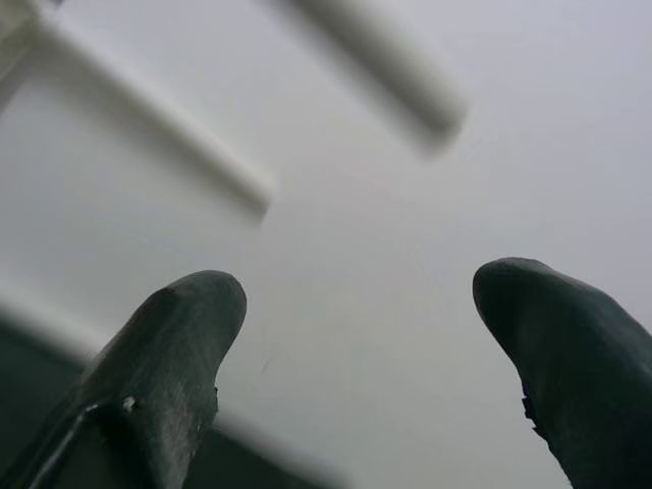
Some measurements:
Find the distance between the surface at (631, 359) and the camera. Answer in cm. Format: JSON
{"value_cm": 6.1}
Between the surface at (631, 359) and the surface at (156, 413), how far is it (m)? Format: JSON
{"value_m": 0.072}
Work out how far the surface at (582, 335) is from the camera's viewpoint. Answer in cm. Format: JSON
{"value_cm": 6.8}
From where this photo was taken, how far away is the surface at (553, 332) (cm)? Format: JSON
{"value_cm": 7.5}
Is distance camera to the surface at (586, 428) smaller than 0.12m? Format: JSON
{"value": true}
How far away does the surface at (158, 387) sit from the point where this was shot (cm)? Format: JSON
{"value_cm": 6.3}
